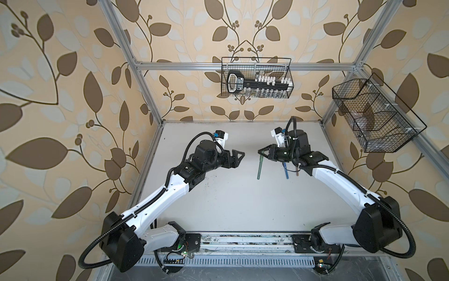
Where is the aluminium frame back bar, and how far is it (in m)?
(139, 66), 0.930 m
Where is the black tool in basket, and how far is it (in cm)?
(237, 82), 84.7 cm
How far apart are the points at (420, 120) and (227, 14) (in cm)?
84.9
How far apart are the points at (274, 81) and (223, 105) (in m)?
0.413
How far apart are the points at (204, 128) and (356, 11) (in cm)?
99.1
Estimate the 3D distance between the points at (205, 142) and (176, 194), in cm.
18.2
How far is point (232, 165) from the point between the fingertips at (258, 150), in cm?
18.8
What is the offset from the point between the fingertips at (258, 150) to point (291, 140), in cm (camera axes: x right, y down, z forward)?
9.8, -5.0, -16.8
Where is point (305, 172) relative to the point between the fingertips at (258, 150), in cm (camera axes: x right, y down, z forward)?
13.7, 6.4, -19.4
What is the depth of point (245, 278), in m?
0.678
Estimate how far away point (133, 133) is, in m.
0.951
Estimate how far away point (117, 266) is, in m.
0.404
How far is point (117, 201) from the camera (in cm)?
82.7
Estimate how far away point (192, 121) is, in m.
1.260
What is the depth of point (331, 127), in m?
1.187
